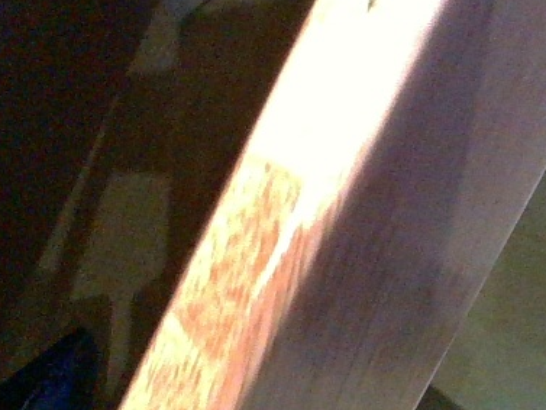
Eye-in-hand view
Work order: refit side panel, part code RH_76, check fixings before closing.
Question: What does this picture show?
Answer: A blurry close-up of a wooden edge running diagonally across the view, partly in bright light, with a dark brown area on the left and a dull greenish-grey area at the lower right.

Question: Along the viewing direction, how far away is the surface at x=297, y=109? Roughly is fine. Reply in plain English.
Answer: 8 cm.

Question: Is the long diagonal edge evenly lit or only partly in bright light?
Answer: It is only partly in bright light.

Question: What's the camera's distance to the point at x=394, y=171? Roughly is fine. Reply in plain English.
Answer: 8 cm, roughly.

Question: is the surface at x=148, y=247 behind the surface at x=277, y=122 depth-wise
Answer: Yes

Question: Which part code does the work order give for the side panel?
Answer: RH_76

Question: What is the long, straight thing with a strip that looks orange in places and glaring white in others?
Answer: A wooden board or panel edge

